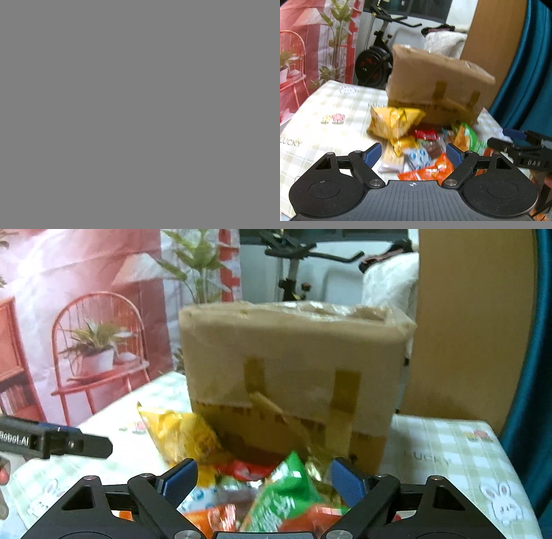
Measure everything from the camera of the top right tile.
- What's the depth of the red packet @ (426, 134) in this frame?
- approximately 356 mm
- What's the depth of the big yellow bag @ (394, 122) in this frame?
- approximately 264 mm
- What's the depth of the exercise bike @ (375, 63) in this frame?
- approximately 1180 mm
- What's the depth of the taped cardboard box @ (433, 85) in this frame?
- approximately 301 mm
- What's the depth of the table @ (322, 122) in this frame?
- approximately 305 mm
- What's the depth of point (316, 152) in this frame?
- approximately 228 mm
